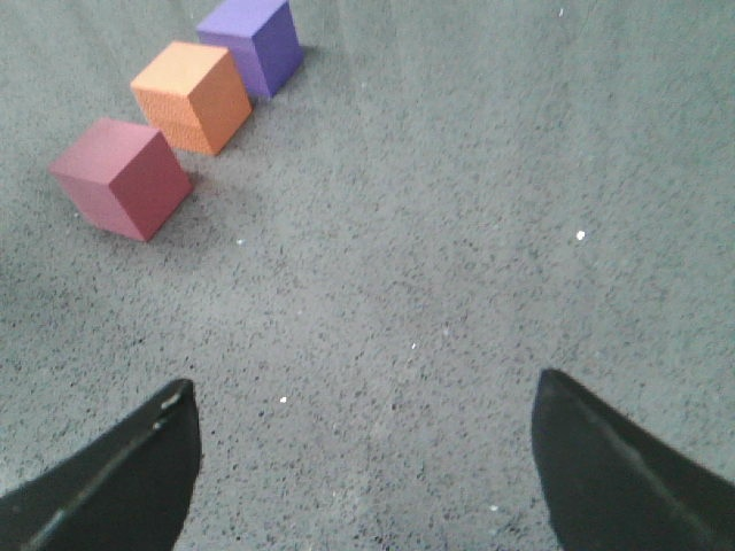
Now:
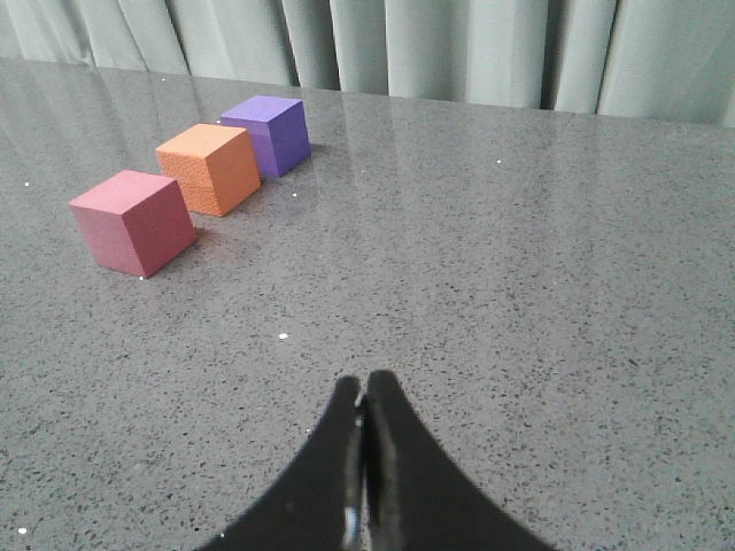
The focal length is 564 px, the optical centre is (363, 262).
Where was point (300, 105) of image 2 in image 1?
[285, 6]
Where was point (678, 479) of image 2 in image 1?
hidden
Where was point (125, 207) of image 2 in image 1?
[110, 175]
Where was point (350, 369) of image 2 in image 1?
[371, 351]
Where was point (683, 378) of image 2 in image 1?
[714, 354]
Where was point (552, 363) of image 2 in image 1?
[578, 339]
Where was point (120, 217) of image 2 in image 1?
[106, 187]
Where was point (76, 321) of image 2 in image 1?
[82, 299]
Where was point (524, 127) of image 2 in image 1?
[544, 13]
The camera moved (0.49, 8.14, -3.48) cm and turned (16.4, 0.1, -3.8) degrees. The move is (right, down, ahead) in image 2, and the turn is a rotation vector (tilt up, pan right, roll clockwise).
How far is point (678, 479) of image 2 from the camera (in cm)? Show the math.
In image 1: hidden, so can't triangulate
Depth by eye ~ 26.5 cm
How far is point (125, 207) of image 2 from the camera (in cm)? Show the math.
In image 1: (110, 175)
Lens distortion: small
Corrected for the turn = (110, 175) rotated by (-16.4, -0.1, 3.8) degrees = (112, 321)
Shift in y = 321 - 207 = 114 px
Pixels from centre = 321 - 262 = 59 px
Depth = (focal length * move down - pixels from centre * move ahead) / shift = (564 * 8.14 - 59 * (-3.48)) / 114 = (4590.96 - (-205.32)) / 114 = 4796.28 / 114 = 42.1 cm
